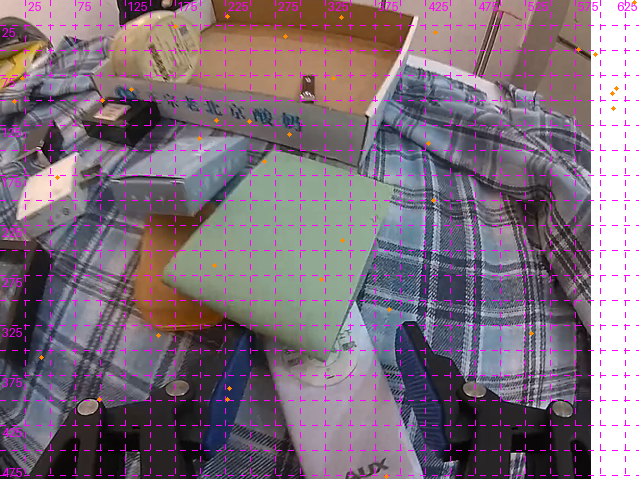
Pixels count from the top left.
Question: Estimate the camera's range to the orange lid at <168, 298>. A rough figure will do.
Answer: 0.13 metres

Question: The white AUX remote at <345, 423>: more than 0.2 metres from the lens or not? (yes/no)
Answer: No

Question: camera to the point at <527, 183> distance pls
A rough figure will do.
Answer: 0.15 metres

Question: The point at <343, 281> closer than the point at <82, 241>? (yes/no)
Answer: Yes

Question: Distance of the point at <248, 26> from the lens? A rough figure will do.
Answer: 0.30 metres

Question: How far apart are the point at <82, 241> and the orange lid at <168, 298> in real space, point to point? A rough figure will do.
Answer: 0.09 metres

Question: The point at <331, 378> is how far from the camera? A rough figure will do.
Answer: 0.11 metres

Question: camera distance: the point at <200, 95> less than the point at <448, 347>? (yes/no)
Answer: No

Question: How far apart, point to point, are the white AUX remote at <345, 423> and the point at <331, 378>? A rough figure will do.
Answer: 0.02 metres

